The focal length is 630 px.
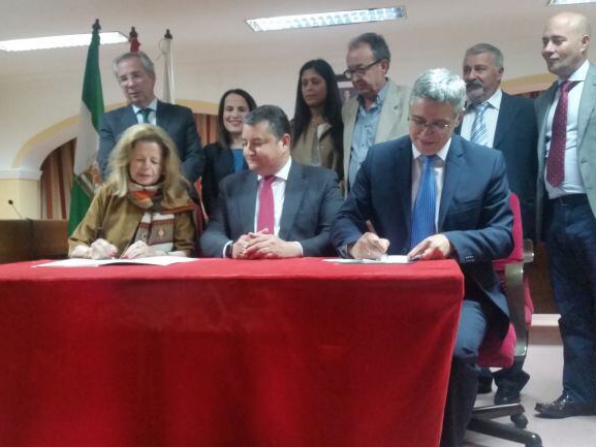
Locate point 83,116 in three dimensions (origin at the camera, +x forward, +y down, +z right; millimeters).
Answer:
(4457, -754, -1507)

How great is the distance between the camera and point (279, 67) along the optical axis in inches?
289

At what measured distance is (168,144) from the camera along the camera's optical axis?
2457 millimetres

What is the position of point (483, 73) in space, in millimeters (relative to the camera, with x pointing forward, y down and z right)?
(2806, -665, 825)

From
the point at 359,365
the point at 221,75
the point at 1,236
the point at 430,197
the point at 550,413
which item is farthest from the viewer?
the point at 221,75

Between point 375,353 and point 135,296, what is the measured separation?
57 centimetres

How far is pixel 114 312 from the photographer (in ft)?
4.89

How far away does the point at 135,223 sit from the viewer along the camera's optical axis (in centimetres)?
240

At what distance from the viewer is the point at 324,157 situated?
9.46ft

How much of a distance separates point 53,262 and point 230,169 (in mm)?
1205

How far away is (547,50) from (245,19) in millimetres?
3976

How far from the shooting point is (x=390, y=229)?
2043 mm

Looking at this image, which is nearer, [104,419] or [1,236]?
[104,419]

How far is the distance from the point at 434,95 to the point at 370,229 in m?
0.50

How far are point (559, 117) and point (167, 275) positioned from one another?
1.85 m

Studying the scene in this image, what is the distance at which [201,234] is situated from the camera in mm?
2432

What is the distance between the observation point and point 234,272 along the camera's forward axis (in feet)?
4.91

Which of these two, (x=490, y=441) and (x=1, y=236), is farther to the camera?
(x=1, y=236)

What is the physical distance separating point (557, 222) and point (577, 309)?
0.37m

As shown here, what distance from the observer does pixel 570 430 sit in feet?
7.91

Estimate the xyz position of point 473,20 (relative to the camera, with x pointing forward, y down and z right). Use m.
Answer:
(6.10, -1.96, 1.69)

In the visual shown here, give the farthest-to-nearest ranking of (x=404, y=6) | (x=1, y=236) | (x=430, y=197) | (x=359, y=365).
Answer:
(x=404, y=6)
(x=1, y=236)
(x=430, y=197)
(x=359, y=365)

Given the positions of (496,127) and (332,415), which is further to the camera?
(496,127)
